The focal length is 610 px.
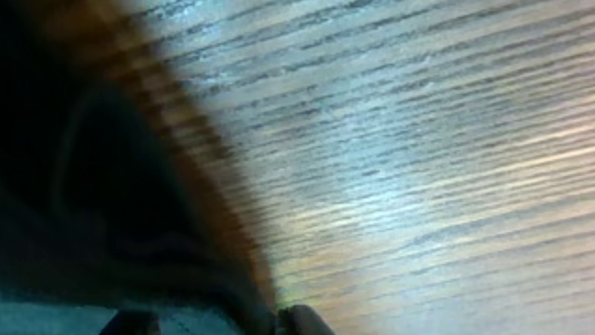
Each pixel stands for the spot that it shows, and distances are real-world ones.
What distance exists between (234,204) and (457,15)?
5.4 cm

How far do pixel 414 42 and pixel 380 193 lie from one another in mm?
41

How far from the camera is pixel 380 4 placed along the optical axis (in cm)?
7.6

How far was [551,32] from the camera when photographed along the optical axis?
0.086 meters

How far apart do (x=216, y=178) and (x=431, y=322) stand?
10.8cm

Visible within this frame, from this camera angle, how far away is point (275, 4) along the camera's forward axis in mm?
74

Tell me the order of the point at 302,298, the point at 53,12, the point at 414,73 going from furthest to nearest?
1. the point at 302,298
2. the point at 414,73
3. the point at 53,12

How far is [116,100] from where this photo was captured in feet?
0.274

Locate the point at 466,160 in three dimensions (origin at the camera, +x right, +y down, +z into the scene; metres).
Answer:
(0.029, -0.002, 0.112)

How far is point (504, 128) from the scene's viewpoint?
4.13 inches

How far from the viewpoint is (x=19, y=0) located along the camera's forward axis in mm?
66

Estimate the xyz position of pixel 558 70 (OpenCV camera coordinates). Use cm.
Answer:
(3.8, -1.4, 9.3)

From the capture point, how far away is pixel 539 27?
85 mm

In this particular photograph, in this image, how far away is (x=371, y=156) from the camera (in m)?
0.106

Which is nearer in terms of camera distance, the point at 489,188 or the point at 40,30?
the point at 40,30

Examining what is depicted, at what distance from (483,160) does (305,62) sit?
0.147ft

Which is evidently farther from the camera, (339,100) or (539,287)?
(539,287)

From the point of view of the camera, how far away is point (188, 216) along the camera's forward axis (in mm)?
113

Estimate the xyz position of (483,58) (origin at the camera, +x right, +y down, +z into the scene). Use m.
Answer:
(0.026, -0.015, 0.089)

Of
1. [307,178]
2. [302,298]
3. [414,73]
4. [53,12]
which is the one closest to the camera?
[53,12]

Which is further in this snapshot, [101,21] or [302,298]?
[302,298]

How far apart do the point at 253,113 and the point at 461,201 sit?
5.3 centimetres
